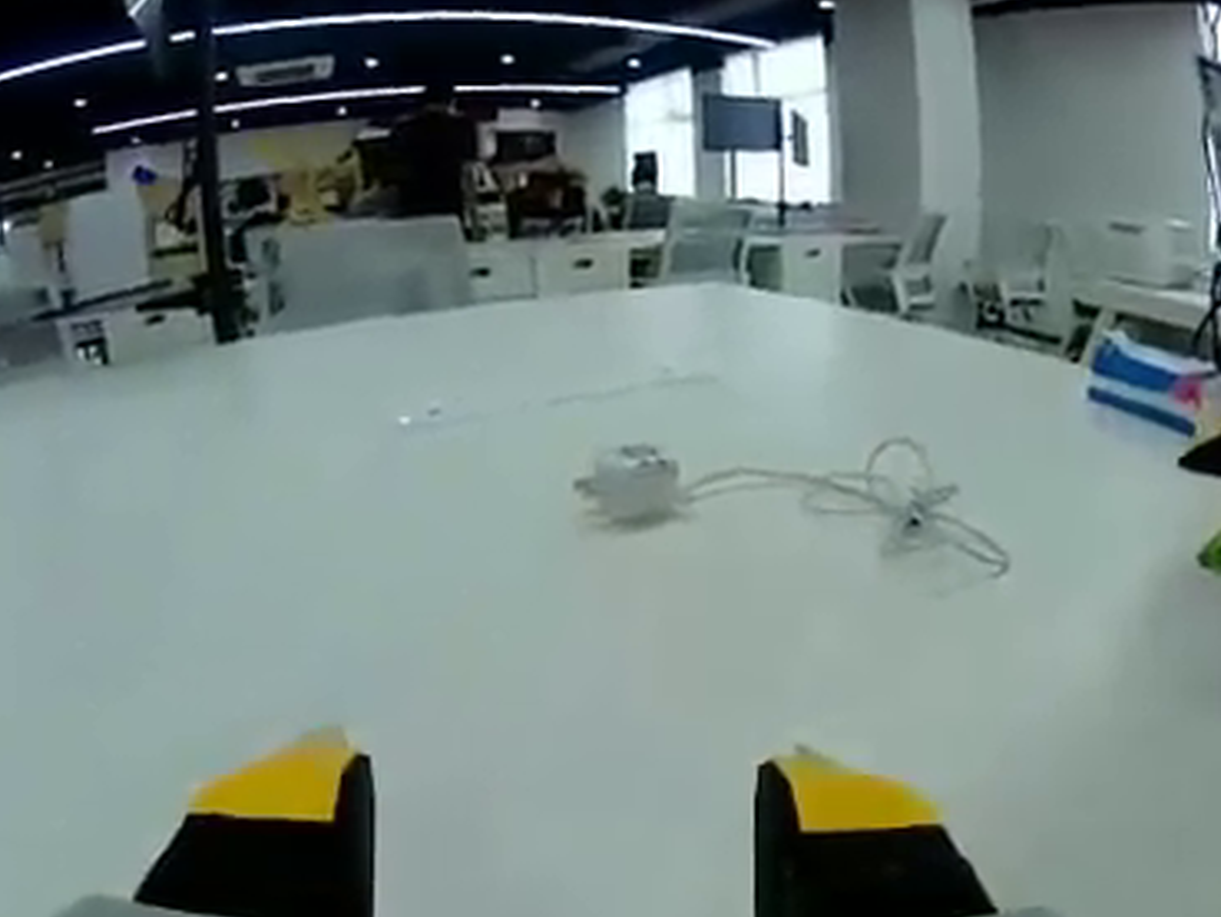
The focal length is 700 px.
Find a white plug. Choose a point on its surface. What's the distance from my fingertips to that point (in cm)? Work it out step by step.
Where the fingertips would meet: at (531, 693), depth ≈ 12.4 cm
White plug: at (636, 484), depth ≈ 36.4 cm
Ahead = object depth - fingertip depth = 36.4 - 12.4 = 24.0 cm
Right of the fingertips ≈ 5.1 cm
Down from the fingertips ≈ -1.8 cm
Distance = √(ahead² + right² + down²) = √(24.0² + 5.1² + (-1.8)²) = 24.6 cm
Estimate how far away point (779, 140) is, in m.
3.976
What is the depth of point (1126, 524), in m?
0.305
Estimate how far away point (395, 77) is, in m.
5.201
